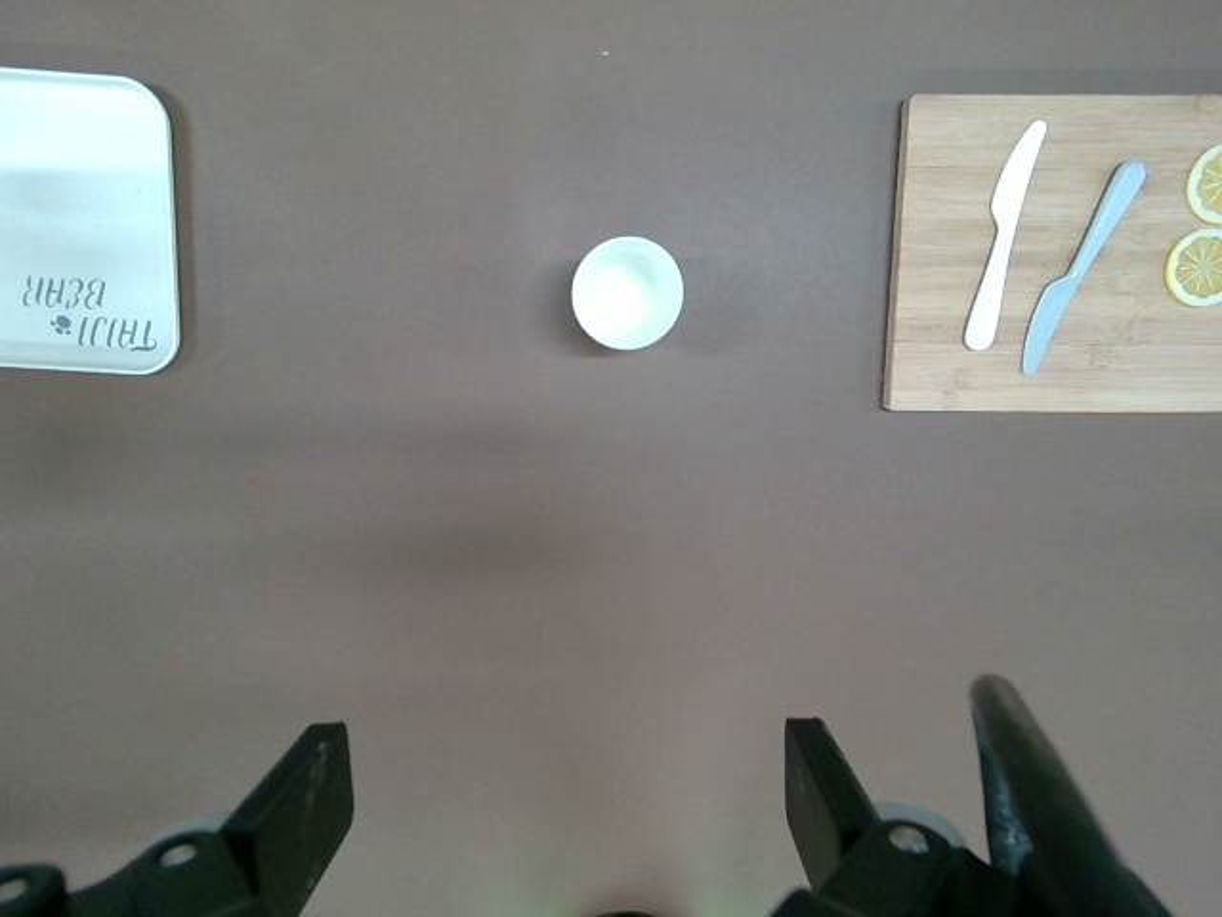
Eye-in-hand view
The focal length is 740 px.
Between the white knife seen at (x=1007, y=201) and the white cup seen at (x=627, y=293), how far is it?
approx. 302 mm
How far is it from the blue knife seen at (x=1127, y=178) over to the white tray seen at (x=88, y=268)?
approx. 810 mm
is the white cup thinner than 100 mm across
yep
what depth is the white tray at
approx. 576 mm
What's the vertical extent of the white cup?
approx. 67 mm
